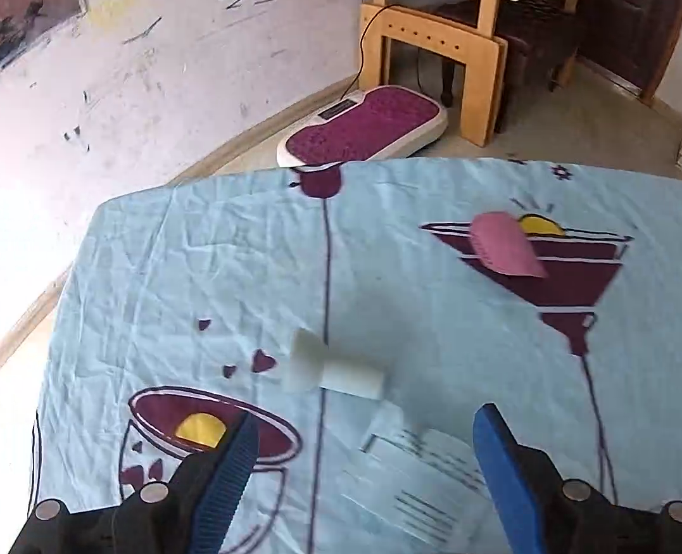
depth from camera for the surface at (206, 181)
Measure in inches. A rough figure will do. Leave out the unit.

12

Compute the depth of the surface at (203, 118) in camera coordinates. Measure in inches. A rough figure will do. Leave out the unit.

50

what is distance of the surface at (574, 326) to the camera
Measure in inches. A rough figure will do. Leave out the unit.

8

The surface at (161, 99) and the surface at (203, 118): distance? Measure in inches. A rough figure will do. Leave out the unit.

8

